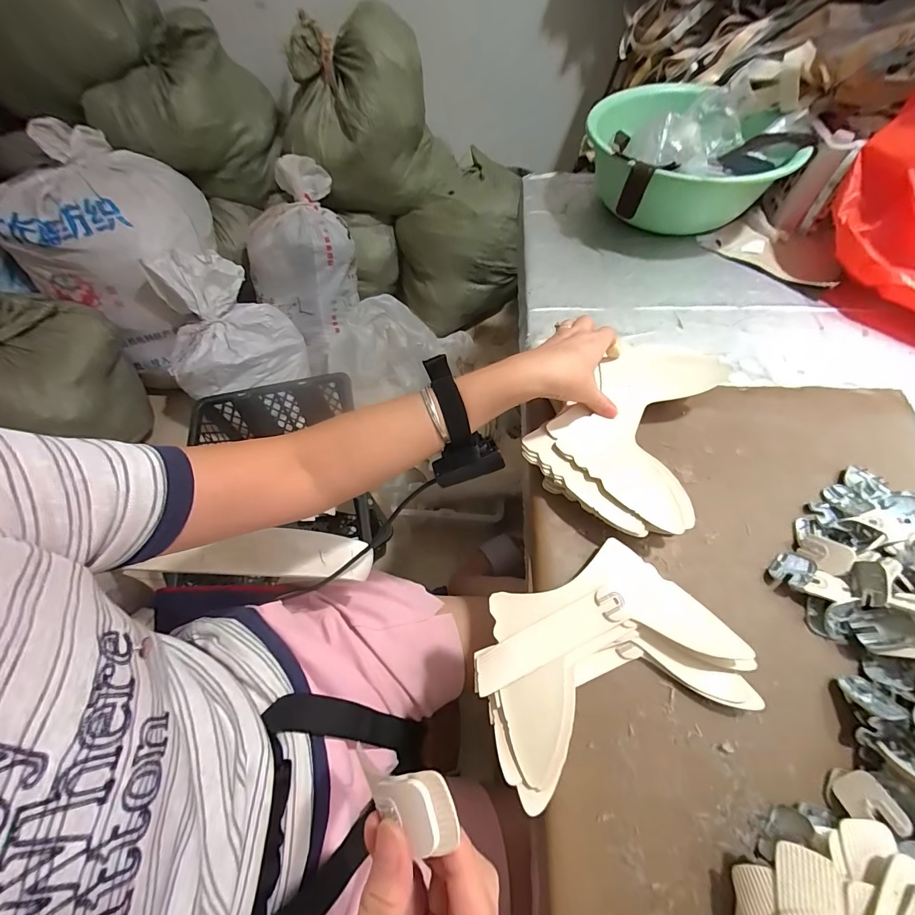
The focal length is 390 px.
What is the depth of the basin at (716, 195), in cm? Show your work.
Edges: (593, 152), (812, 152)
Actual size ≈ 35.9 cm
Size in pixels = 812 − 593 = 219 px
Depth = focal length × actual size ÷ size in pixels = 390 × 35.9 ÷ 219 = 63.9 cm
